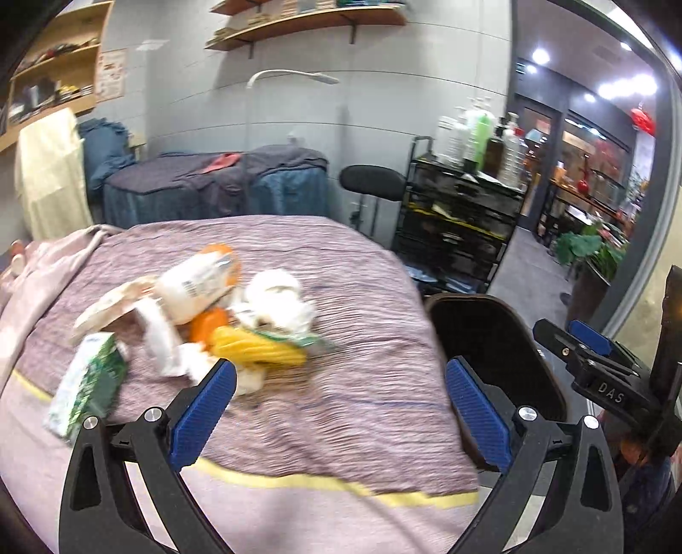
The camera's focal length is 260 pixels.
estimated depth of the yellow wrapper @ 260,350	21.8 cm
sensor-to-covered blue-grey table @ 213,188 distance	74.3 cm
range to the bin @ 490,341	45.2 cm
the black stool @ 371,183 depth	102.1 cm
the bin @ 490,341 distance from the black stool @ 371,183	79.8 cm
sensor-to-spot at pixel 535,389 distance	32.4 cm
the purple bedcover @ 341,384 z-depth	21.9 cm
the spot at pixel 180,145 depth from viewpoint	169.3 cm
